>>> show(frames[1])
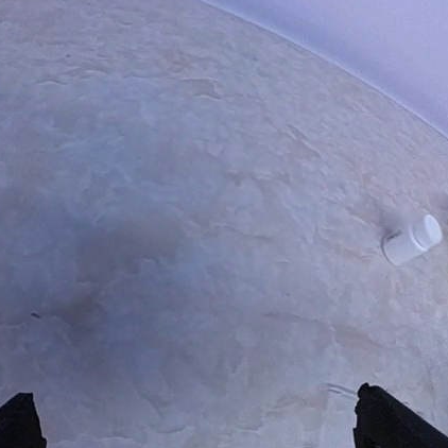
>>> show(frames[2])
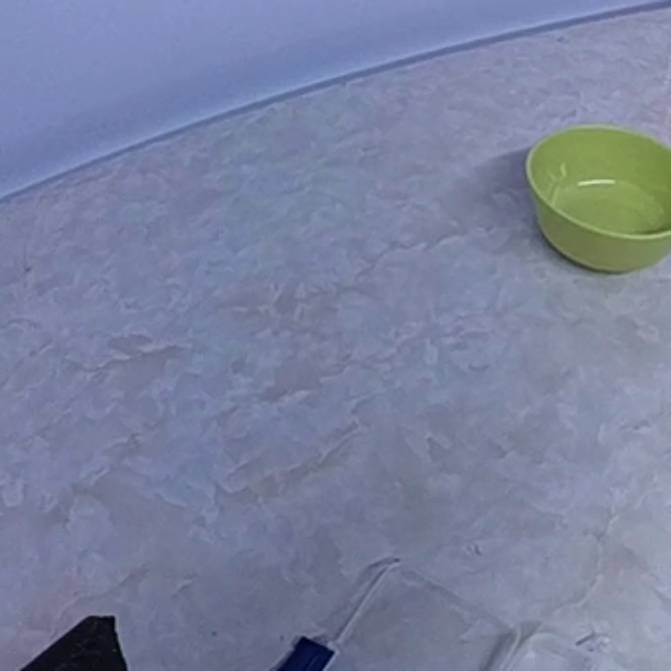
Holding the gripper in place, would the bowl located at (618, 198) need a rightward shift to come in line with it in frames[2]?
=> no
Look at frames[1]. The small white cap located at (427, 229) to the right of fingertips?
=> yes
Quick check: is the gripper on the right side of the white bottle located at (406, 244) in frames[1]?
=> no
